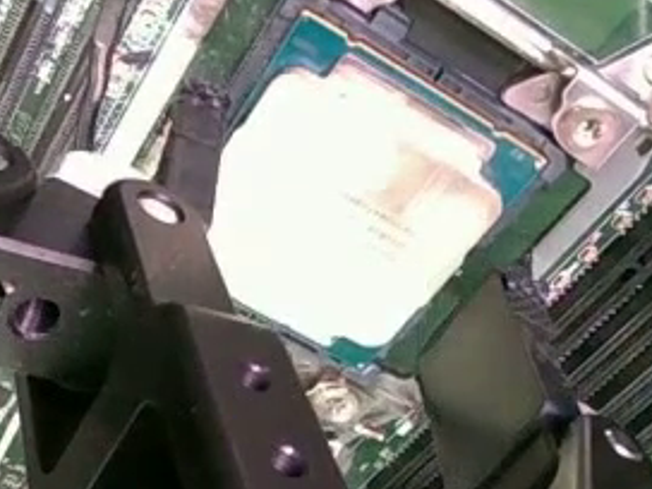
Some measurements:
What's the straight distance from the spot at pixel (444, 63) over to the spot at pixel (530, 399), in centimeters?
around 5.4 cm
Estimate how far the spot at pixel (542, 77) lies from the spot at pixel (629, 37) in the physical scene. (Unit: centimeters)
around 1.4 cm
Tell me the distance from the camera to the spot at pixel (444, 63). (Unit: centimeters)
around 14.8 cm
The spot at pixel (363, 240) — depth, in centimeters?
around 15.9 cm
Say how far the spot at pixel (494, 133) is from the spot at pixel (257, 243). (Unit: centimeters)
around 4.2 cm
